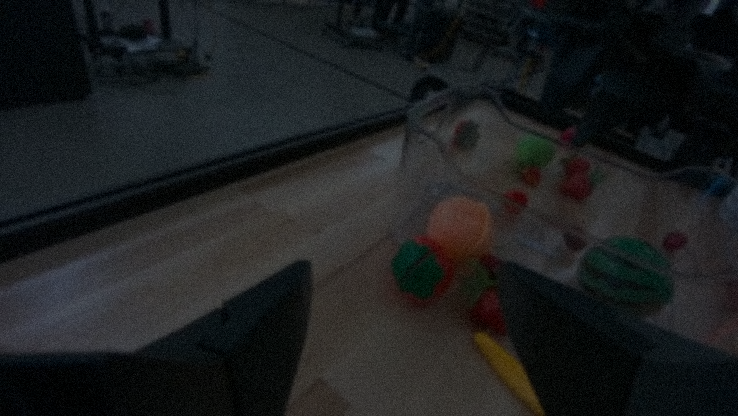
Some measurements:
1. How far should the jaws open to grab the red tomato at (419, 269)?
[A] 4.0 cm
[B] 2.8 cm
[A]
